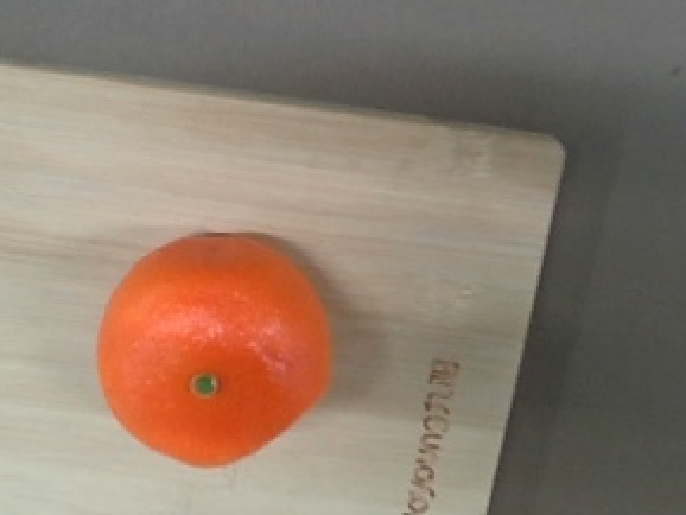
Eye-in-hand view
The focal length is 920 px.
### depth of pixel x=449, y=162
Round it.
About 32 centimeters from the camera.

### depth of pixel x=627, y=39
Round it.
About 32 centimeters from the camera.

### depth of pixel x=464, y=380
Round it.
About 34 centimeters from the camera.

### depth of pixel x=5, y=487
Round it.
About 35 centimeters from the camera.

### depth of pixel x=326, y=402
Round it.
About 34 centimeters from the camera.

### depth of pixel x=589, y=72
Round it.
About 32 centimeters from the camera.

